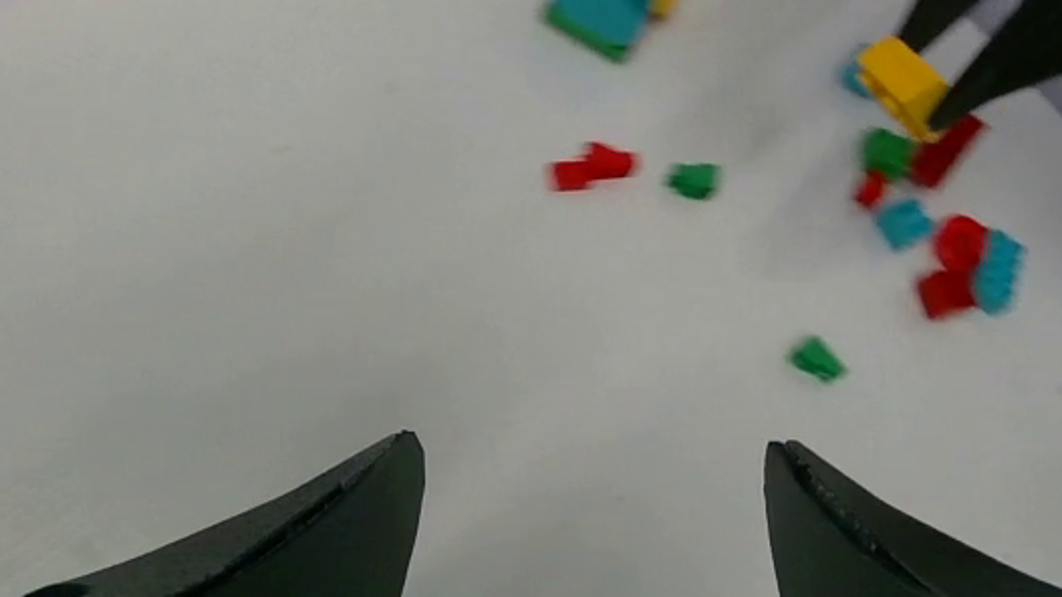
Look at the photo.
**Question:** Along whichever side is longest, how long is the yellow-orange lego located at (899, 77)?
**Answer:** It measures roughly 4.0 centimetres.

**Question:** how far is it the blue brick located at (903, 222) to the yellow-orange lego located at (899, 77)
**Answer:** I'd say 25.5 centimetres.

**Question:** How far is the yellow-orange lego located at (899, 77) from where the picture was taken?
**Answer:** 33.7 centimetres or so.

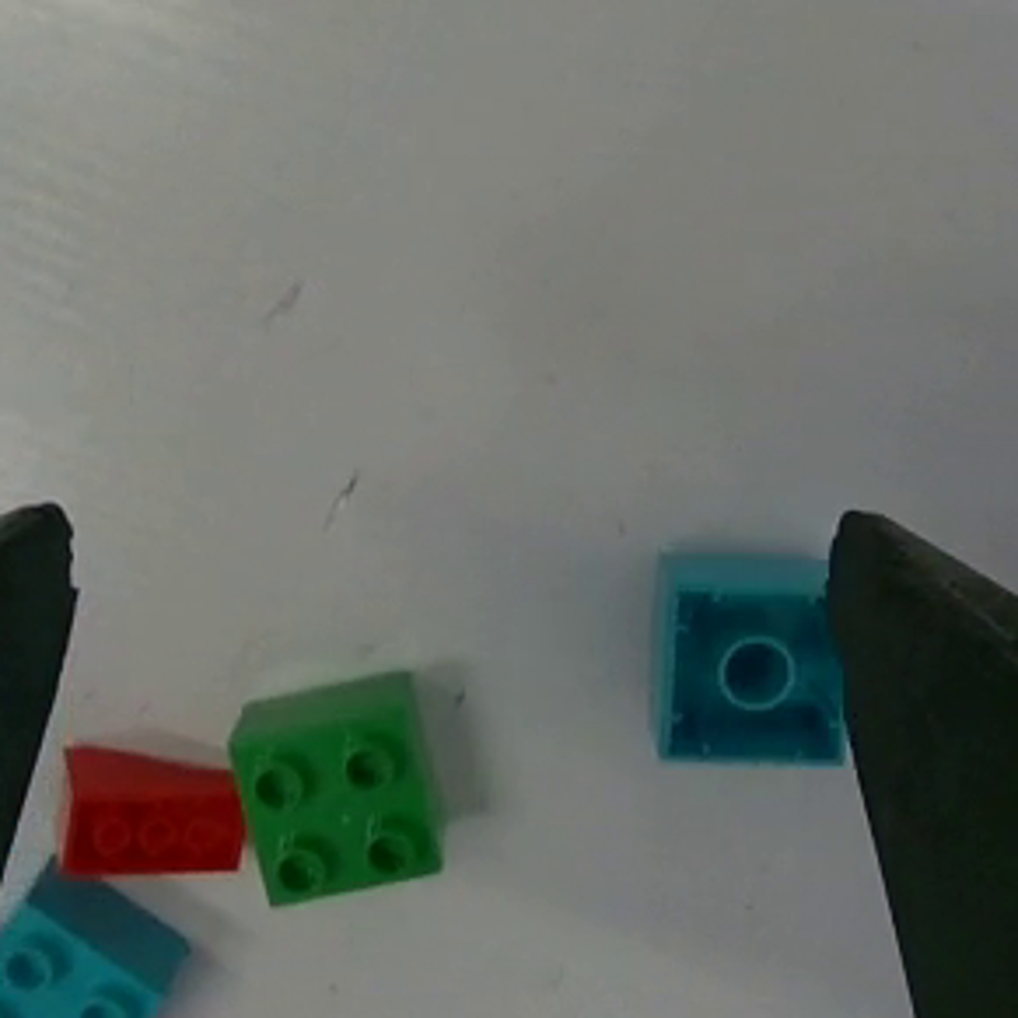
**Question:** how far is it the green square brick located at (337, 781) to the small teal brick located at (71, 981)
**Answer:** I'd say 6.1 centimetres.

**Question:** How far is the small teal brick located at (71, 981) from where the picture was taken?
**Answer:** 24.2 centimetres or so.

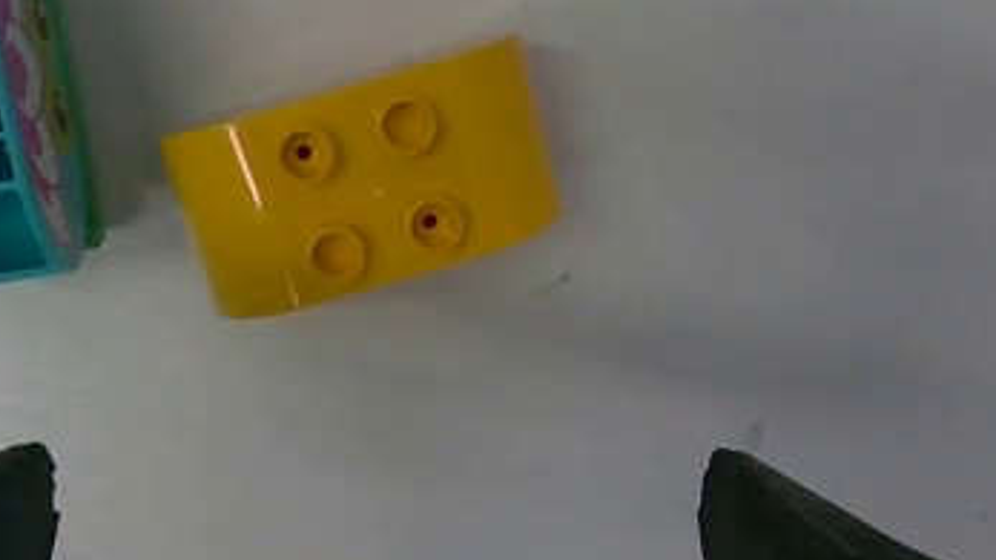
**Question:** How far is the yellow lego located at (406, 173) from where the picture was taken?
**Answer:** 17.7 centimetres or so.

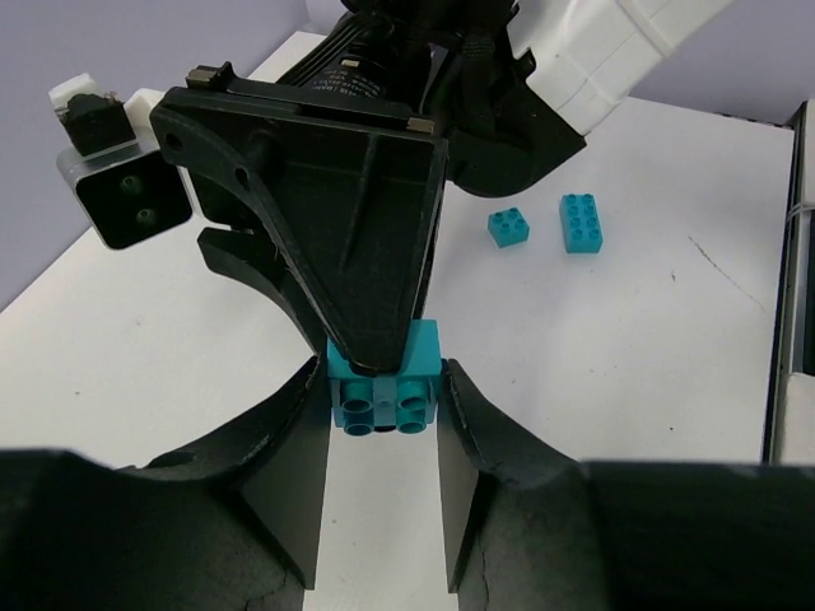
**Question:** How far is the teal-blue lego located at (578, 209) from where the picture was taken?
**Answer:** 50.5 centimetres or so.

